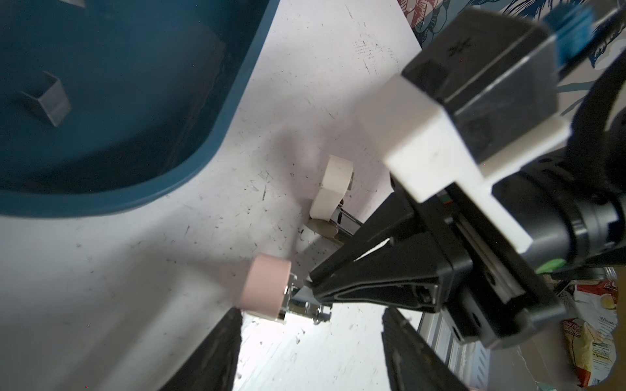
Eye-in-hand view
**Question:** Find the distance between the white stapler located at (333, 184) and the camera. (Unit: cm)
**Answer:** About 12.7 cm

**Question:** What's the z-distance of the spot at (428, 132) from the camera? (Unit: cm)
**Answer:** About 6.0 cm

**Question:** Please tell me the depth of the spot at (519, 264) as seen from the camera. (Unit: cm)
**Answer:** About 9.4 cm

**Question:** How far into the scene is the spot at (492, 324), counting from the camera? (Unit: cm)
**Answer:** About 10.0 cm

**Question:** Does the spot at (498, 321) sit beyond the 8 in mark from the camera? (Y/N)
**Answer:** N

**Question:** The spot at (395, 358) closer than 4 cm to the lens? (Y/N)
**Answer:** N

